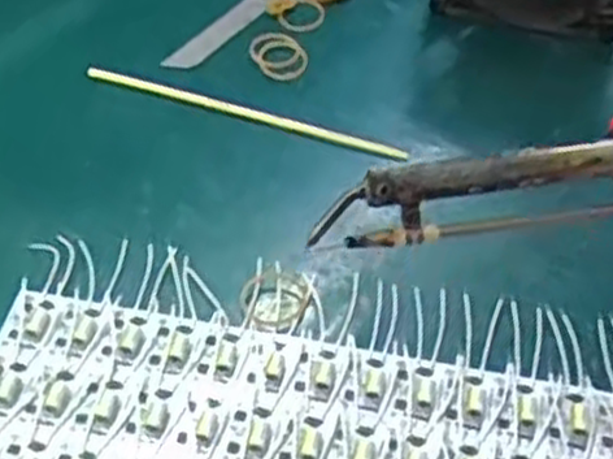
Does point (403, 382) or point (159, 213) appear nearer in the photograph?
point (403, 382)

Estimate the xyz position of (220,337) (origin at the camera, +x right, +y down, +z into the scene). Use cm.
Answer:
(-4.0, 5.0, 45.7)

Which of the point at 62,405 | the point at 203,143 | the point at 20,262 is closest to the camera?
the point at 62,405

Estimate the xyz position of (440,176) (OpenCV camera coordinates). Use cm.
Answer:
(4.4, -1.8, 31.8)

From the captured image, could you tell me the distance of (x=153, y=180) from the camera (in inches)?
20.40

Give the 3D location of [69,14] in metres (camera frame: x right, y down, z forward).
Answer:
(-0.157, -0.142, 0.638)

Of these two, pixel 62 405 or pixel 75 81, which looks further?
pixel 75 81

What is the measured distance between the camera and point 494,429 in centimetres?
43.0

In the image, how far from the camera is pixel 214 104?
21.84 inches

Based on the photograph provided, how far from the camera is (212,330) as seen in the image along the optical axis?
0.458 metres

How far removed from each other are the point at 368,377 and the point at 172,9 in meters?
0.317

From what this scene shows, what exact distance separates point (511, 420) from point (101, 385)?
0.181m

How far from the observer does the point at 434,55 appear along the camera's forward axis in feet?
2.011

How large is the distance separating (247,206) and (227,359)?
0.310 feet

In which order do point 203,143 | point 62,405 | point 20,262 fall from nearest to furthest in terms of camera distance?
point 62,405 < point 20,262 < point 203,143

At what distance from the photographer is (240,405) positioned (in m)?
0.436

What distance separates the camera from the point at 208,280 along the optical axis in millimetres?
479

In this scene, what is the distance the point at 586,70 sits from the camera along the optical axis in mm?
599

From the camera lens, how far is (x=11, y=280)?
476 mm

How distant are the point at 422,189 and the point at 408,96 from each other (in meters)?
0.288

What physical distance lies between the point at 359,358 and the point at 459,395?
48 mm

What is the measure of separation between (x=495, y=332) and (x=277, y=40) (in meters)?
0.235

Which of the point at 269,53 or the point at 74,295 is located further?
the point at 269,53
